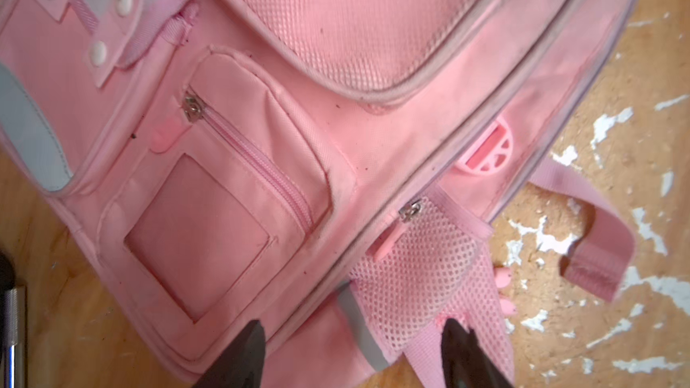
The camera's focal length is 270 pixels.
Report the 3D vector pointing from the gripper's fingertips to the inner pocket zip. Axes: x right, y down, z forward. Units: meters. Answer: (-0.085, -0.087, 0.056)
